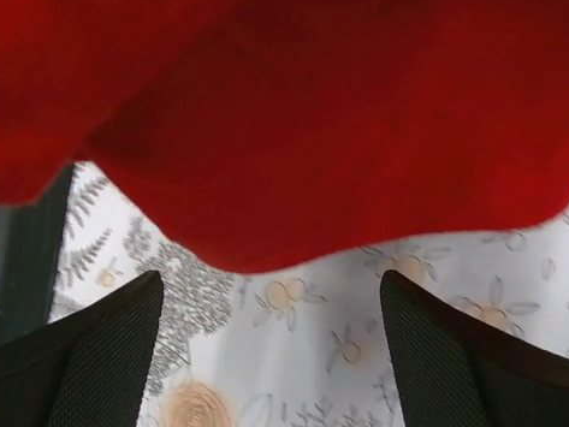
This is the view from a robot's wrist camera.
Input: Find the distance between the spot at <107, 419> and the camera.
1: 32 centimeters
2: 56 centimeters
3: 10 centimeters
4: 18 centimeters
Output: 3
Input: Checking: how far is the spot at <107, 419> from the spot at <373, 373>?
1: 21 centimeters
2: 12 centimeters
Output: 2
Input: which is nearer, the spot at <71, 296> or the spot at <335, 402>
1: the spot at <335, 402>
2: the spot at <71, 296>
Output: 1
